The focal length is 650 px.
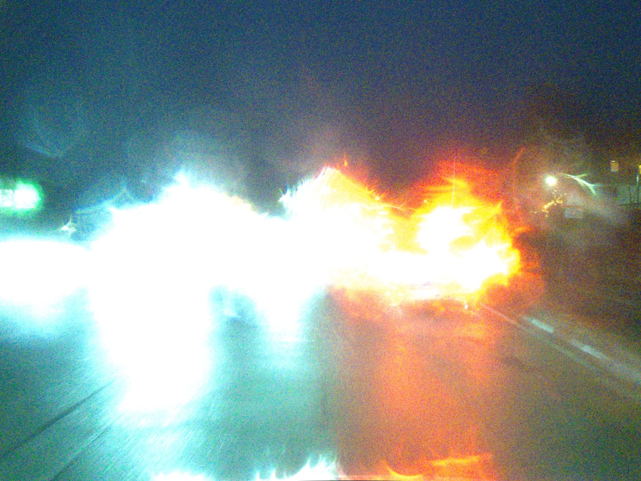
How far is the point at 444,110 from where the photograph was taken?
102ft

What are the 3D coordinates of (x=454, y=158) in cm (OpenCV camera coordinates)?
(651, -378, 3119)

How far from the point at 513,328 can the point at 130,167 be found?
36.3 m

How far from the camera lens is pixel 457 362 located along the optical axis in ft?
26.3

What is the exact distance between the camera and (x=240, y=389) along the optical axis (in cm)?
680

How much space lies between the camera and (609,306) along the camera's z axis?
14.8m

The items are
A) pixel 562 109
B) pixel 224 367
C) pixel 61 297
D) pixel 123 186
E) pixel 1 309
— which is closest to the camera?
pixel 224 367

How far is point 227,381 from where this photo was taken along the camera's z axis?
7.05 meters

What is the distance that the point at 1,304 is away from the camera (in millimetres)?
14140

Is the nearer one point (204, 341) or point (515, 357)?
point (515, 357)

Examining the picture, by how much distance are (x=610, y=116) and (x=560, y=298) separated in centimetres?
698

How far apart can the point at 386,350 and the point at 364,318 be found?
3442 millimetres

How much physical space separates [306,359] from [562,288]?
15161mm

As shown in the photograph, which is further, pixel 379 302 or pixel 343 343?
pixel 379 302

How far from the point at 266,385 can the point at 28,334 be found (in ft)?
16.8

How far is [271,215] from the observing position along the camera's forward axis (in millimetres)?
72838

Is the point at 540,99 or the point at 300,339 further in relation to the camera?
the point at 540,99

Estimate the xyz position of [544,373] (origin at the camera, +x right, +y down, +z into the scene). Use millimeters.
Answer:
(2653, 1500, 7563)

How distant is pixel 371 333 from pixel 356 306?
13.8 ft

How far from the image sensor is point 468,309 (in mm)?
12629

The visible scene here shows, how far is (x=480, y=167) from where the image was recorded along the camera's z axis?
1228 inches

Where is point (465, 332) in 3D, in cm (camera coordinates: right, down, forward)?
(253, 154, 1119)

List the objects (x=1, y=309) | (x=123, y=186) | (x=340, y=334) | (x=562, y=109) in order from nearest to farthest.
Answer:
(x=340, y=334), (x=1, y=309), (x=562, y=109), (x=123, y=186)
